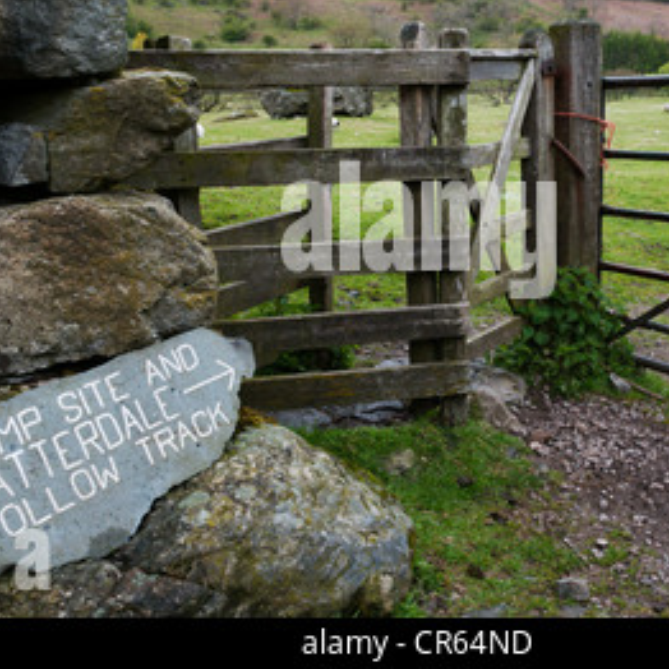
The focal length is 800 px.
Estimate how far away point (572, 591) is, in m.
3.359
